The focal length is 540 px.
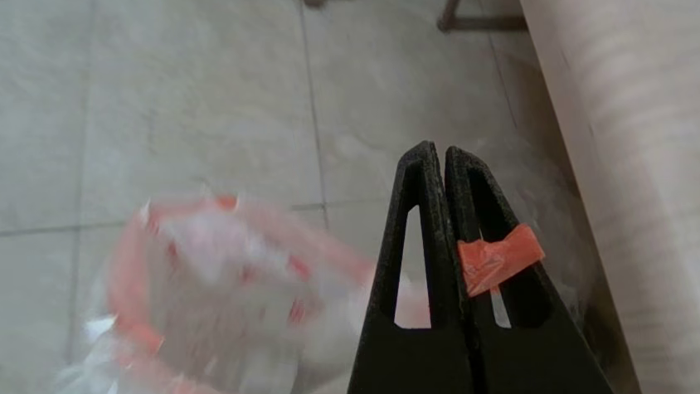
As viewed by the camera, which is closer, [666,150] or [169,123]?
[666,150]

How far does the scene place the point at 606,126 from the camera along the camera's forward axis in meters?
0.364

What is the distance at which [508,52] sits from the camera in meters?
0.869

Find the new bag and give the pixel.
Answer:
(215, 315)

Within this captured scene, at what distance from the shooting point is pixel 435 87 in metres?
0.822

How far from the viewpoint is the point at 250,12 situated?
2.731 ft

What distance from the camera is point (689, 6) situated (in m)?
0.391

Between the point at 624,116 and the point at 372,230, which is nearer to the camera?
the point at 624,116

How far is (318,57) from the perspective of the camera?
0.818m

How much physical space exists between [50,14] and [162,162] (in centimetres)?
28.3

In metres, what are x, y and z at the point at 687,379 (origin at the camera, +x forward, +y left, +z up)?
(0.301, -0.202, -0.109)

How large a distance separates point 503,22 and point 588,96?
0.563 metres

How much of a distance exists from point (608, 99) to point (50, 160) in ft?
2.166

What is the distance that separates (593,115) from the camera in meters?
0.372

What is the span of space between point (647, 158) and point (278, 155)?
50.4 cm

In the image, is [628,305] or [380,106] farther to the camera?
[380,106]

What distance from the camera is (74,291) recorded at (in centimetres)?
65.9

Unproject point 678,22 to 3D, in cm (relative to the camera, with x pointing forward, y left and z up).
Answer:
(38.4, -25.3, 13.4)
